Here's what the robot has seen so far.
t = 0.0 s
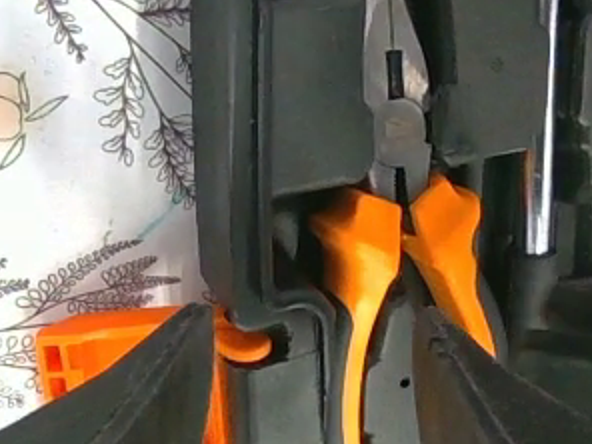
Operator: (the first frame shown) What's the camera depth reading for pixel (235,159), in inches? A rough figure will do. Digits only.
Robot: 6
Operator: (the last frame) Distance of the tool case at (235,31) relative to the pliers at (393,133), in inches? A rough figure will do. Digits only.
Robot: 2
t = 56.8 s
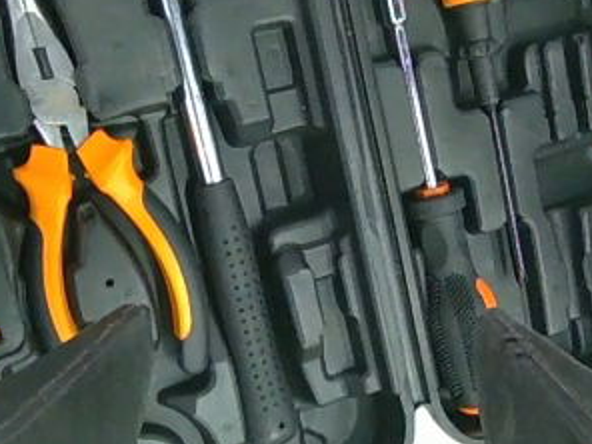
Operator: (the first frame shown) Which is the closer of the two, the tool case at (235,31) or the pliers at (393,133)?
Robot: tool case
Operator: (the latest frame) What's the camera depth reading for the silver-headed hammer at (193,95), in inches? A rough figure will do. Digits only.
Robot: 11
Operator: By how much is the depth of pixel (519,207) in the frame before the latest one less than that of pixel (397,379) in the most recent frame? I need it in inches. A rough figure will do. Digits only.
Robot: 4
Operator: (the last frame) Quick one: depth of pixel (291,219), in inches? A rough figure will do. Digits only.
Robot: 12
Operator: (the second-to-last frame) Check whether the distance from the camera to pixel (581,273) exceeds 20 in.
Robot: nope
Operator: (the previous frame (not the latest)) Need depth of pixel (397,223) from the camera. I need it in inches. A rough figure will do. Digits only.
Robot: 7
